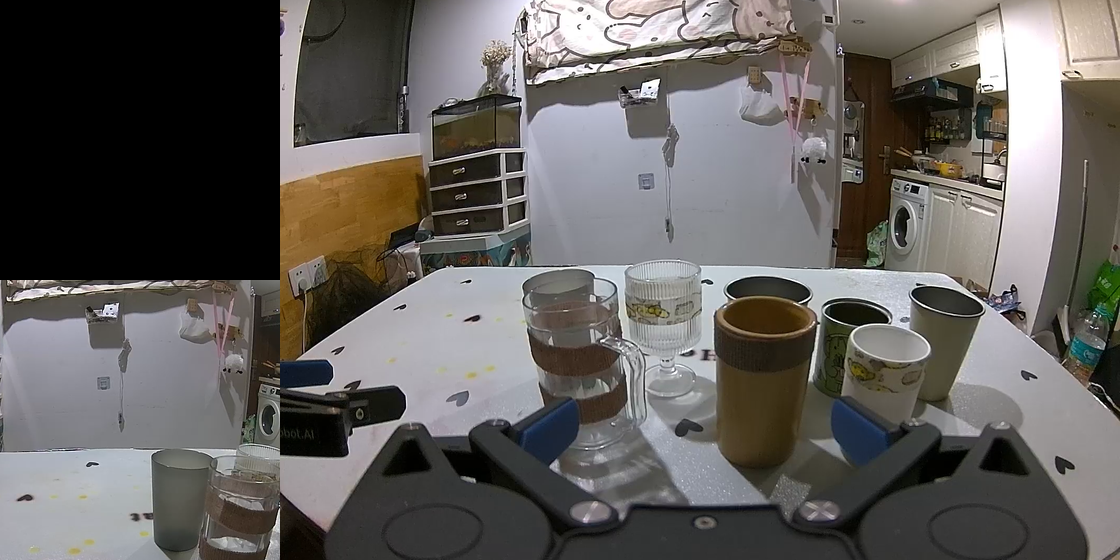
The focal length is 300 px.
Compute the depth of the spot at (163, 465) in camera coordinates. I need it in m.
about 0.320 m

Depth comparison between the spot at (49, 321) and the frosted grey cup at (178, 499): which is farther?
the spot at (49, 321)

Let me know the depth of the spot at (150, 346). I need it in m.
about 1.290 m

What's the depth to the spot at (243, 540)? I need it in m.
about 0.249 m

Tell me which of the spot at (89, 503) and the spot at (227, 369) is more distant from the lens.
the spot at (227, 369)

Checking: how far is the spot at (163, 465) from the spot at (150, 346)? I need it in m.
about 1.038 m

